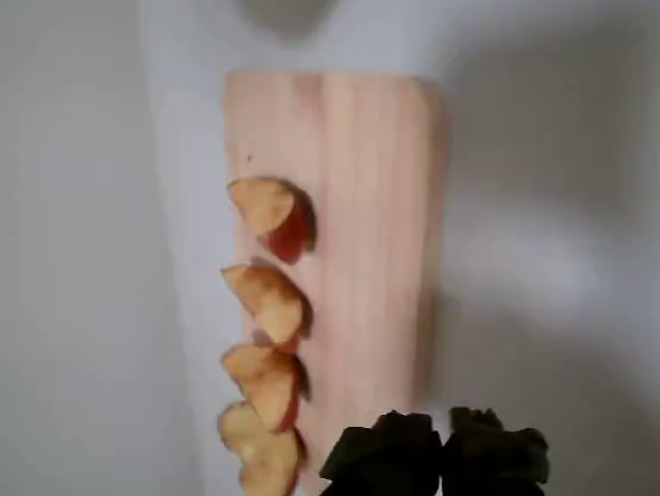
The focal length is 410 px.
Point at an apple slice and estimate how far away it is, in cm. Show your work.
Pixel: (263, 289)
Edge pixels: (249, 312), (289, 280)
Size in pixels = √((289 - 249)² + (312 - 280)²) = 51 px
Real size ≈ 1.9 cm
Distance = focal length × real size / size in pixels = 410 × 1.9 / 51 = 15.3 cm
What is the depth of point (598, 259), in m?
0.081
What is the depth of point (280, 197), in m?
0.127
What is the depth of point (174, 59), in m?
0.219
